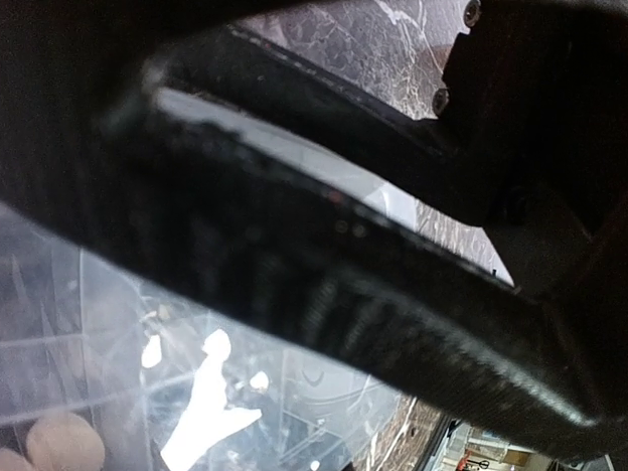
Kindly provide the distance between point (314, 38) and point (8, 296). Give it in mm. I get 89 millimeters.
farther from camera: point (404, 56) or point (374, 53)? Probably point (404, 56).
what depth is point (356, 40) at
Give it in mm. Roughly 100 millimeters from the viewpoint.
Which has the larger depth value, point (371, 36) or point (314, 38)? That's point (371, 36).
